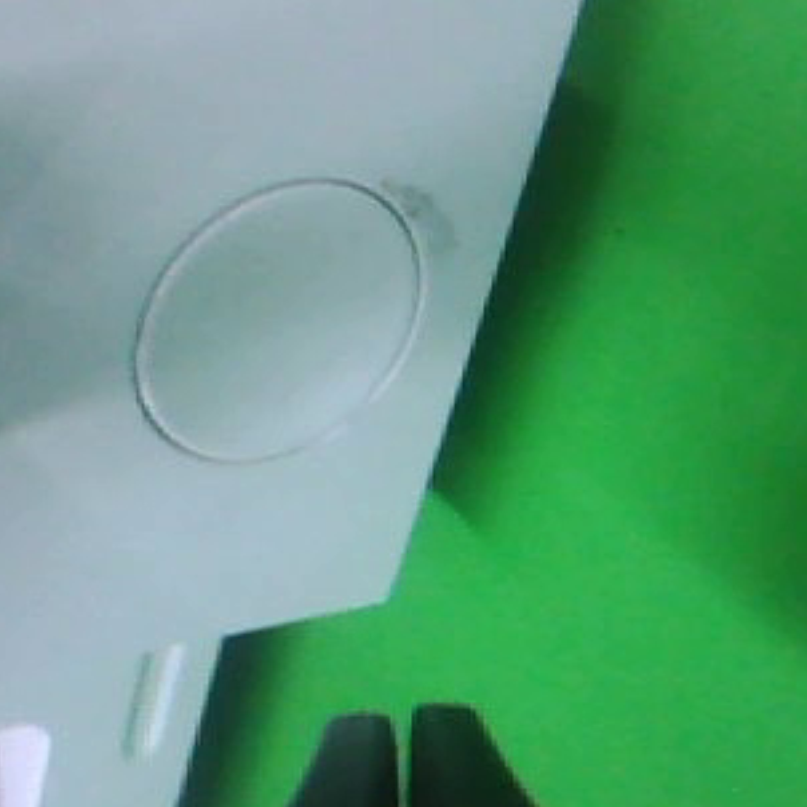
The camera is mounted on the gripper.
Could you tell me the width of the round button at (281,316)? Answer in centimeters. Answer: 3.4 cm
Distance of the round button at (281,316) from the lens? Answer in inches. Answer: 5.5 in
